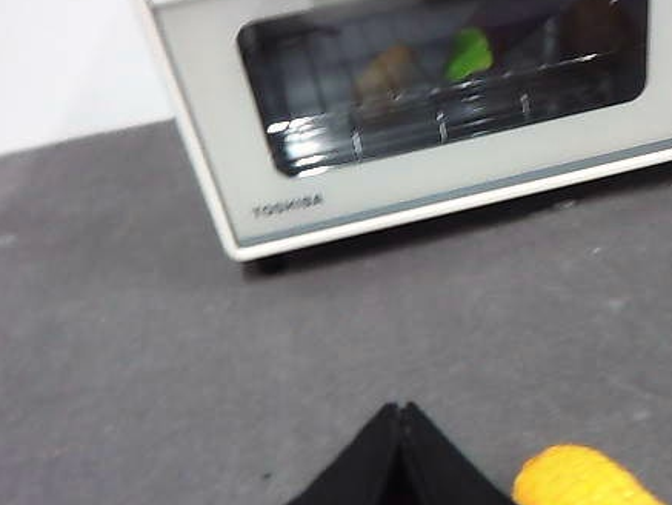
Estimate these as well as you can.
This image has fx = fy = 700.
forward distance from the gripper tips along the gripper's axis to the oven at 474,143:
12.3 in
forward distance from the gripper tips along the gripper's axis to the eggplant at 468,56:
12.3 in
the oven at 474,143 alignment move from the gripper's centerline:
right 1.7 in and up 0.2 in
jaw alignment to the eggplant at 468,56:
right 1.5 in and up 2.1 in
